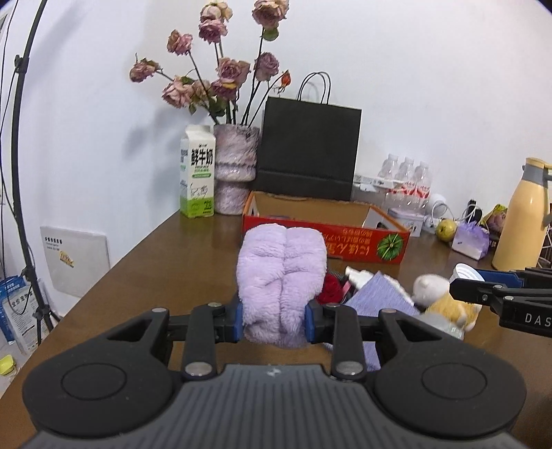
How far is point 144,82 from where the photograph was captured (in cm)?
65.6

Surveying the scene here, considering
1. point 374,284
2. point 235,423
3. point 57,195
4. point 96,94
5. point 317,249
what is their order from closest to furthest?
1. point 235,423
2. point 317,249
3. point 374,284
4. point 96,94
5. point 57,195

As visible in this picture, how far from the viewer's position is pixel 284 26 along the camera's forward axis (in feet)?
2.001

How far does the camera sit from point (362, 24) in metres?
0.598

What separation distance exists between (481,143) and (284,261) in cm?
104.1

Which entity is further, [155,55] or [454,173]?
[454,173]

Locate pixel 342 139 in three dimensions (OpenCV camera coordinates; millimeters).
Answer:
(175, -237, 623)

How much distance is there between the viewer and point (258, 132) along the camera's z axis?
0.649m

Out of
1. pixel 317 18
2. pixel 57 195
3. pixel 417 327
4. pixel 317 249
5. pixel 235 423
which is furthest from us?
pixel 57 195

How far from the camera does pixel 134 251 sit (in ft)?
1.383

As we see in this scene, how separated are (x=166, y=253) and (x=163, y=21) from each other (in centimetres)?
77.2

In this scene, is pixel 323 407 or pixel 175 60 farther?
pixel 175 60

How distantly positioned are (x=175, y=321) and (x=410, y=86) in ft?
2.979

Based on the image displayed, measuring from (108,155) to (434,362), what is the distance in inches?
37.89

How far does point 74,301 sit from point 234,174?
1018 millimetres

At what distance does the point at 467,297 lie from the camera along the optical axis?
0.162 m

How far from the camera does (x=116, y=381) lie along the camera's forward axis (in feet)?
0.152

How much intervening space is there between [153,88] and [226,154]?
14.76 inches

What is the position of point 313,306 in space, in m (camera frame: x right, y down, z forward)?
(0.018, 0.036, 0.116)

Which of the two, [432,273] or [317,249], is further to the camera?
[432,273]

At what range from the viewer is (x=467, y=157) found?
737mm

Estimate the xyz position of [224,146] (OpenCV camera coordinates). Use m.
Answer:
(-0.128, -0.213, 0.620)

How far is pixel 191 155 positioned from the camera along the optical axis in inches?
22.79
